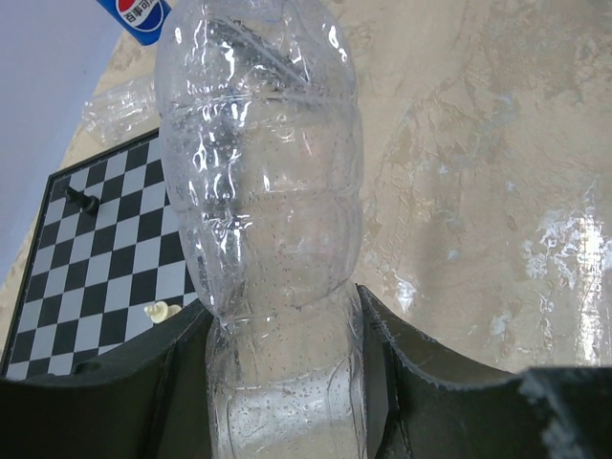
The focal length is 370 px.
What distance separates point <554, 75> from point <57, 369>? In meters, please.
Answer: Roughly 0.552 metres in a straight line.
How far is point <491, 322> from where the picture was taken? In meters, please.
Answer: About 0.262 metres from the camera.
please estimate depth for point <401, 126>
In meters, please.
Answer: Roughly 0.351 metres from the viewpoint.
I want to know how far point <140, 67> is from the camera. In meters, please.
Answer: Close to 0.590 metres.
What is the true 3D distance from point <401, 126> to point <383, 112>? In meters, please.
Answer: I get 0.027 metres.
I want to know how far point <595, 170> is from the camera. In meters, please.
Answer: Close to 0.270 metres.
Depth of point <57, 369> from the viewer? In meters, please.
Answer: It's roughly 0.388 metres from the lens.
